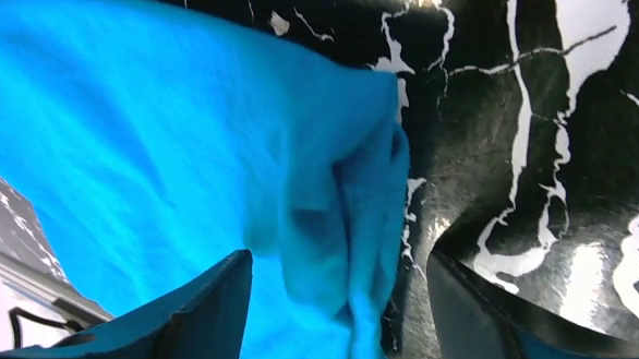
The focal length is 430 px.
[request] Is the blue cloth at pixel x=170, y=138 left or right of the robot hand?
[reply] The blue cloth at pixel x=170, y=138? left.
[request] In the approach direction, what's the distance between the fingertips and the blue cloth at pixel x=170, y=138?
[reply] Something like 25 millimeters.
